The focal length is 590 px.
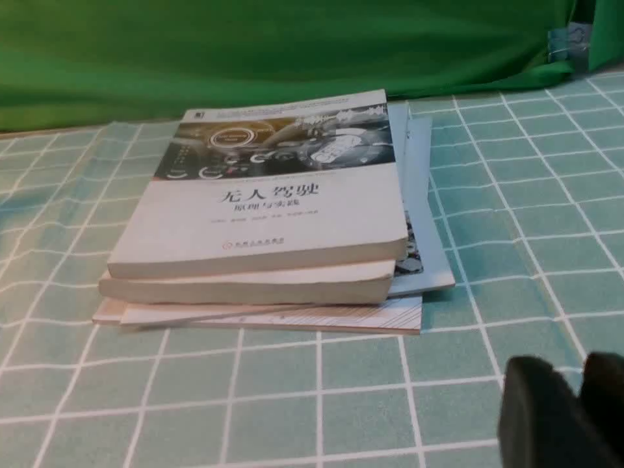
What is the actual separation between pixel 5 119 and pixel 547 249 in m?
0.60

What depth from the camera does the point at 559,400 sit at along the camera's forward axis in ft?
0.30

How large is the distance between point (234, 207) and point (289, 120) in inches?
5.20

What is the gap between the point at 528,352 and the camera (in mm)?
304

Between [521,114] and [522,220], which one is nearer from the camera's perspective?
[522,220]

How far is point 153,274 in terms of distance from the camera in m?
0.37

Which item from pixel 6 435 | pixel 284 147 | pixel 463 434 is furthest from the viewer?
pixel 284 147

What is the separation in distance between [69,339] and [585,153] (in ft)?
1.31

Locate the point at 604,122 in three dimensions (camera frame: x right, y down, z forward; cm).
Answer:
(24.6, -9.4, 48.7)

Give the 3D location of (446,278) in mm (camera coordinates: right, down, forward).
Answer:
(81, 27, 348)

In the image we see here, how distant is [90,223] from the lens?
0.52 m

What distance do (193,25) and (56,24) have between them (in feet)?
0.46

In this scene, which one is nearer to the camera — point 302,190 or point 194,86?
point 302,190

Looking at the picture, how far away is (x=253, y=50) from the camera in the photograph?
1.995ft

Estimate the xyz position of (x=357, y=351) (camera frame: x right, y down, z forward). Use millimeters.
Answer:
(25, 67, 331)

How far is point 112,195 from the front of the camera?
553 mm

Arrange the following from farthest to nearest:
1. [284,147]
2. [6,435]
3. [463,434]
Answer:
[284,147], [6,435], [463,434]

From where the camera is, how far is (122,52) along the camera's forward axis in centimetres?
62.8

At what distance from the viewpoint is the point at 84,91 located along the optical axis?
2.131 ft

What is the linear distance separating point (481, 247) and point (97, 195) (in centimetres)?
35.5

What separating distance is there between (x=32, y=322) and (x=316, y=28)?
369 mm

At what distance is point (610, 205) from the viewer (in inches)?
15.22

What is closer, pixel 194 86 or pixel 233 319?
pixel 233 319
